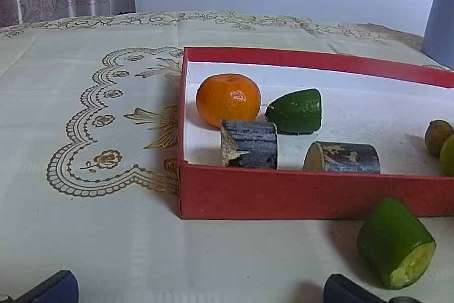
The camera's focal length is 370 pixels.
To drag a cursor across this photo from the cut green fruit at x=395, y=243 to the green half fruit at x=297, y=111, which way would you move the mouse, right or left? left
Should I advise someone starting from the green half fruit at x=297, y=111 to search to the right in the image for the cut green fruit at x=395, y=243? yes
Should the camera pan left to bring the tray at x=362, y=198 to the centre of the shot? no
